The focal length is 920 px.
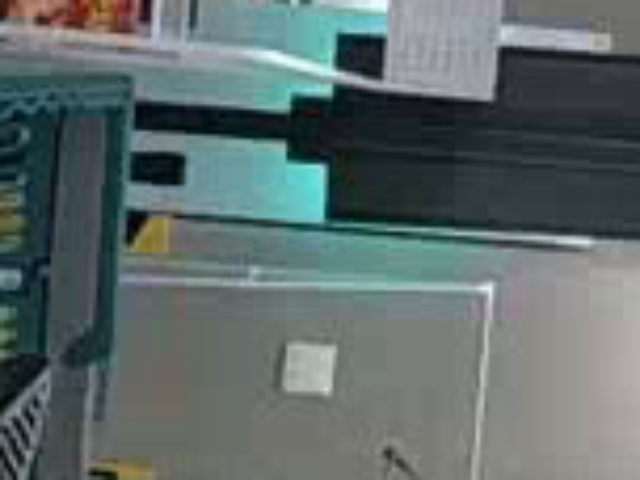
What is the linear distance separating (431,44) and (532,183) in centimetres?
30.4

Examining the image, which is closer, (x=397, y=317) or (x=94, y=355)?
(x=94, y=355)

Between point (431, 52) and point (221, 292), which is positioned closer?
point (431, 52)

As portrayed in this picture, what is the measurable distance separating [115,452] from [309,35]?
116.1 centimetres

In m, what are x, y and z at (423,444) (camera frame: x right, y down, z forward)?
(0.271, 0.518, 2.384)

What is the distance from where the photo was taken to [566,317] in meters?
2.339

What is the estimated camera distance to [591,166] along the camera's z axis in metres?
1.532

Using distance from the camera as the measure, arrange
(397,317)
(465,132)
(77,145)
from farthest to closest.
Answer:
(397,317) > (465,132) > (77,145)

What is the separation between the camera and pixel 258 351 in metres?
2.370

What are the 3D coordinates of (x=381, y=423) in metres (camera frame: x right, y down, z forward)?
(0.163, 0.462, 2.381)

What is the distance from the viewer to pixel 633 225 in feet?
5.386

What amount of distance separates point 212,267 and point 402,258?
0.489 m

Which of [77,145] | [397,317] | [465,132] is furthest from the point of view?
[397,317]

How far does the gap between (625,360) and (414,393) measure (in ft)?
1.818

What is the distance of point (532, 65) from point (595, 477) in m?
1.265

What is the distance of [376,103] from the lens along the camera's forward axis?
5.046 feet

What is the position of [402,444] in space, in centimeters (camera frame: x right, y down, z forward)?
(21.7, 51.7, 238.7)

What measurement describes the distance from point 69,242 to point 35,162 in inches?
2.03

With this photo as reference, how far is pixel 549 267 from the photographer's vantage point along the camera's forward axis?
232.5 cm

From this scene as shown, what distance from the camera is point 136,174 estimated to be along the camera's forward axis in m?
1.817

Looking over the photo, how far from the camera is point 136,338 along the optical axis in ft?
7.815

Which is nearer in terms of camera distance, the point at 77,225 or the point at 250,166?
the point at 77,225

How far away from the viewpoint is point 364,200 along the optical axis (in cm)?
163.6
